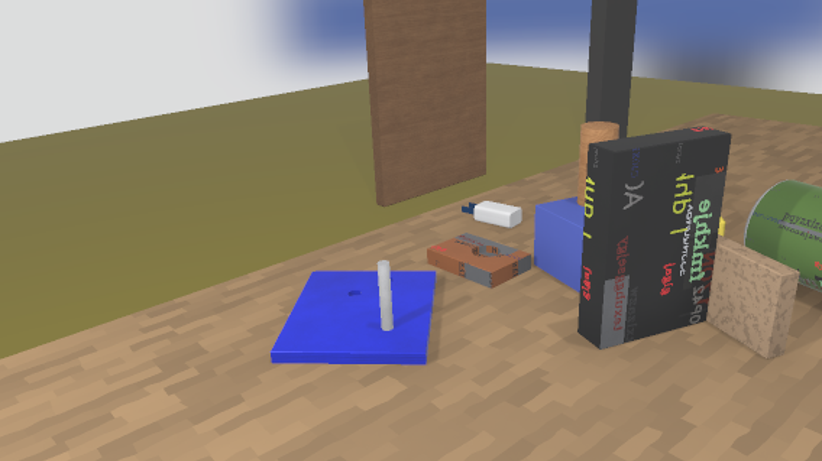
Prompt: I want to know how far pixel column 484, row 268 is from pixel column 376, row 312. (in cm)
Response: Approx. 10.3 centimeters

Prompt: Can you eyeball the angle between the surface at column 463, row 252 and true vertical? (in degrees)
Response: Approx. 90°

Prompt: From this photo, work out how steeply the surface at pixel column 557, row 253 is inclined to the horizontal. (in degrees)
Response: Approx. 90°

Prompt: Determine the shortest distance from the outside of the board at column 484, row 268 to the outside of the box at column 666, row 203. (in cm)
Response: Approx. 9.2 centimeters

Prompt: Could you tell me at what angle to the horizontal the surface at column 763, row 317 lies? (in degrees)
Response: Approx. 90°

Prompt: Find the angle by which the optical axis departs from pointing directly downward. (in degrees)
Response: Approx. 69°

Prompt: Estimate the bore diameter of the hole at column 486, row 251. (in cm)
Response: Approx. 2.5 centimeters

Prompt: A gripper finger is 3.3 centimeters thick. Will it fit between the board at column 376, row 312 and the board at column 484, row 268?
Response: No

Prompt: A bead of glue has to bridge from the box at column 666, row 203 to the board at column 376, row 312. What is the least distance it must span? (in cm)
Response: Approx. 10.3 centimeters

